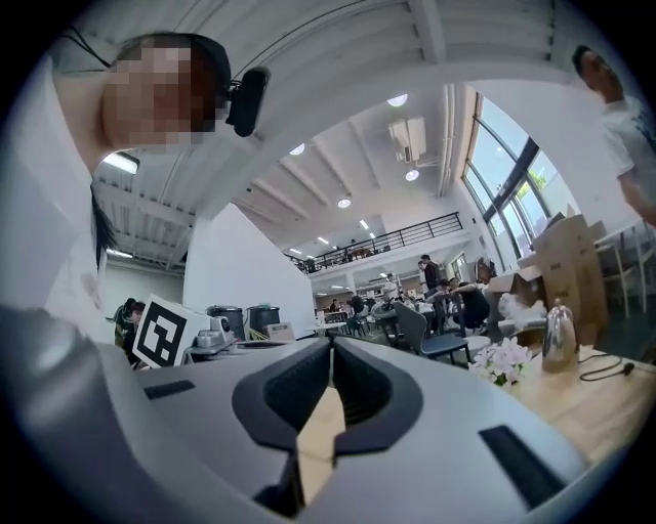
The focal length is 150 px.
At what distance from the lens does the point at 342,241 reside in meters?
8.475

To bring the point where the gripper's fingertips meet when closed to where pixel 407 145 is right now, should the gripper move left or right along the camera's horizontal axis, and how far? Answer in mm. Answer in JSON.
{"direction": "right", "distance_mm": 2178}

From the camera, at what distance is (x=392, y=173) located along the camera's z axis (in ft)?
19.002

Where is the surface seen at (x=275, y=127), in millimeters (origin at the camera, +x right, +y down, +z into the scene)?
(-568, -1360, 1221)

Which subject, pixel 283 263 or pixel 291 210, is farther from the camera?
pixel 291 210

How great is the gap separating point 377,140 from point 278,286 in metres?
5.692

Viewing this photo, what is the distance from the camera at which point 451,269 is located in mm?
7515

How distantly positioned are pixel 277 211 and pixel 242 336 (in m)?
6.759

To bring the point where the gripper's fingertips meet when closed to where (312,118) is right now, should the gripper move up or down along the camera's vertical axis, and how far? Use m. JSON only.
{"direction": "up", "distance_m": 1.293}

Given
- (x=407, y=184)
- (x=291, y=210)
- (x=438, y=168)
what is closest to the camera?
(x=438, y=168)

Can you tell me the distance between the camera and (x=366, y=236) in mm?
7921

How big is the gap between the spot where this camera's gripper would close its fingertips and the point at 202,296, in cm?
238.7

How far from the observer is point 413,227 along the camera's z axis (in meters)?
6.039

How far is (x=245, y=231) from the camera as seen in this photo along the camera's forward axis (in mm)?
3430

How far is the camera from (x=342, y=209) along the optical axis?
24.963 feet

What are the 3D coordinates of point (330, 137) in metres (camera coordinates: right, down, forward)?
(-0.029, -4.178, 4.381)

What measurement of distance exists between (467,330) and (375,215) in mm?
6045

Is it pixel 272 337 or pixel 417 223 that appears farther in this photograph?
pixel 417 223

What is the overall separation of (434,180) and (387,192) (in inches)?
85.57

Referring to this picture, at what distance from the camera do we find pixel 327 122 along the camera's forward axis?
1.087m

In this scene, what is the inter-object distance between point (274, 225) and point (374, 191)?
5.840m

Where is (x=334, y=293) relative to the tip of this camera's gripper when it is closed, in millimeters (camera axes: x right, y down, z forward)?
(191, 1729, 8445)

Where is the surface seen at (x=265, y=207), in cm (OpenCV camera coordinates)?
(-323.4, -269.4, 708.0)

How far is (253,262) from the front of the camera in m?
3.395

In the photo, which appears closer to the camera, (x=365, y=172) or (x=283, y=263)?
(x=283, y=263)

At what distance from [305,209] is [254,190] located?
9.366 ft

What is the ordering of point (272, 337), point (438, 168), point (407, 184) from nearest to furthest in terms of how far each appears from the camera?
1. point (272, 337)
2. point (438, 168)
3. point (407, 184)
